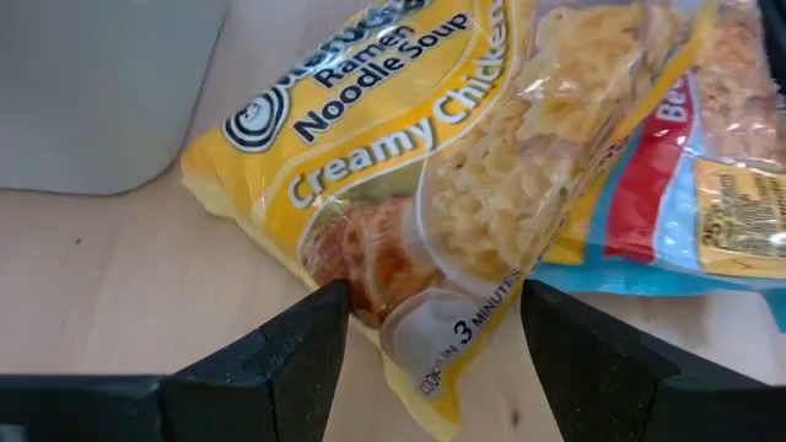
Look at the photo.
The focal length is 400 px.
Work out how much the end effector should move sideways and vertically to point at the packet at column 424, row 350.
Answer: Left: 0.3 centimetres, down: 1.0 centimetres.
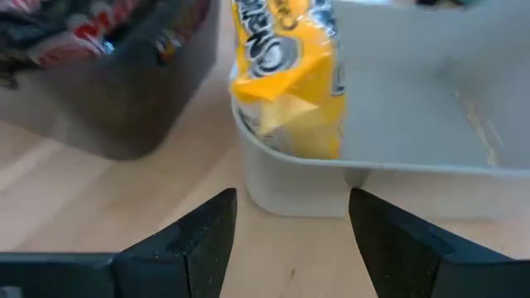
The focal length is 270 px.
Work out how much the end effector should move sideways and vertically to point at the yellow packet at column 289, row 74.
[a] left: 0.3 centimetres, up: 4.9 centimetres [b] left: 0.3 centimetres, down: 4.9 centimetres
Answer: [a]
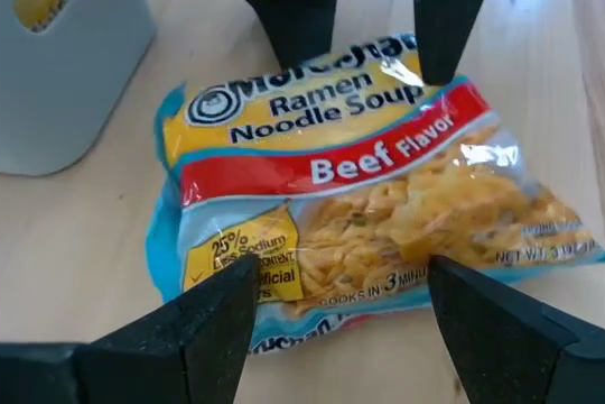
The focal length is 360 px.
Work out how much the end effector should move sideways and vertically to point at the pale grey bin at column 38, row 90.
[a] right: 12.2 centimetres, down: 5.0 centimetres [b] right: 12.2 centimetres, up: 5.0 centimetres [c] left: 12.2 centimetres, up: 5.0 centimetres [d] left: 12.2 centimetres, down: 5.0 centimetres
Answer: [c]
